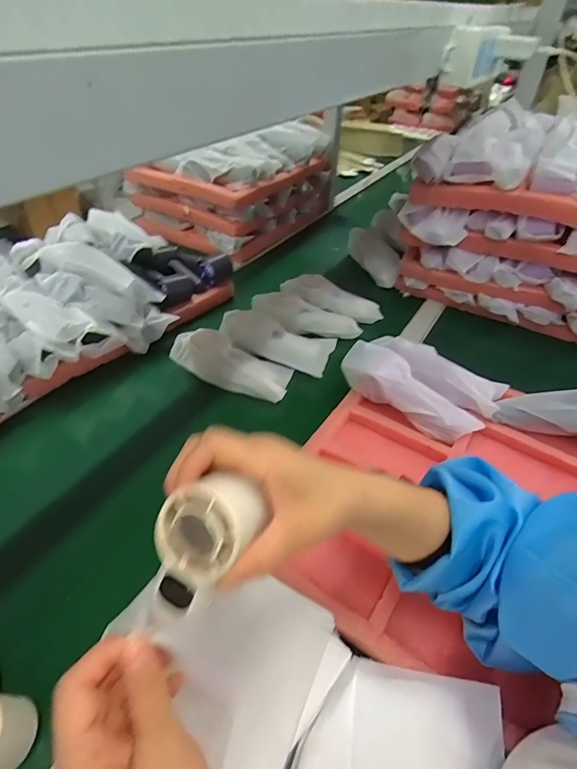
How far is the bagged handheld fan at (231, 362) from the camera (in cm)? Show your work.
Endpoints: (176, 337), (283, 397)
True size ≈ 19.4 cm
Size in pixels = √((283 - 176)² + (397 - 337)²) = 123 px
Focal length ≈ 420 px
Depth = focal length · true size / size in pixels = 420 · 19.4 / 123 = 66.2 cm
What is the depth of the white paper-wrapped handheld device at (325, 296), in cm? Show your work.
Endpoints: (288, 280), (381, 320)
True size ≈ 19.5 cm
Size in pixels = √((381 - 288)² + (320 - 280)²) = 101 px
Depth = focal length · true size / size in pixels = 420 · 19.5 / 101 = 81.1 cm
